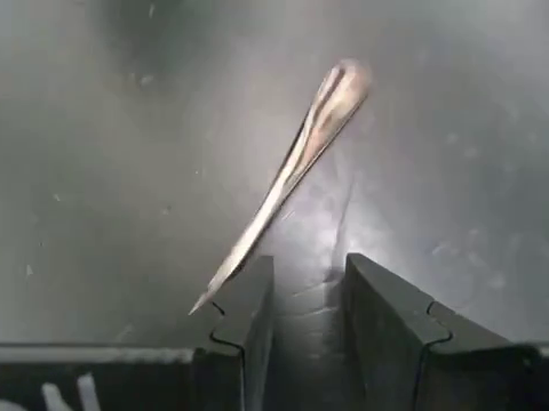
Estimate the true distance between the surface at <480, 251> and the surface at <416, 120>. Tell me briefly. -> Estimated: 5 centimetres.
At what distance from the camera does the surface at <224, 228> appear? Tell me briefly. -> Maybe 13 centimetres.
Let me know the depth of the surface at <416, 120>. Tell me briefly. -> Looks like 14 centimetres.
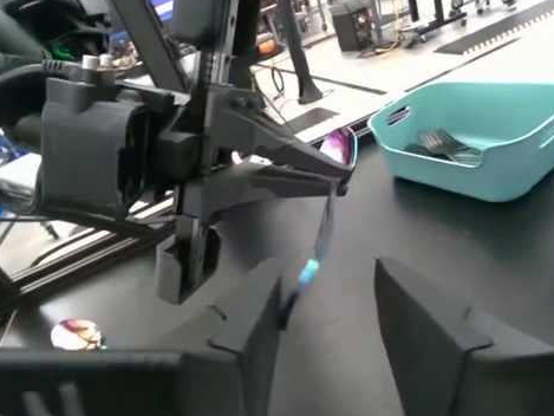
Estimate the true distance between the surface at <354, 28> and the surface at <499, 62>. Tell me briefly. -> Estimated: 218 centimetres.
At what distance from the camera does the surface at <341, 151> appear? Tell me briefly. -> Maybe 22 centimetres.
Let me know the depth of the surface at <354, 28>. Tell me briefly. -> Looks like 485 centimetres.
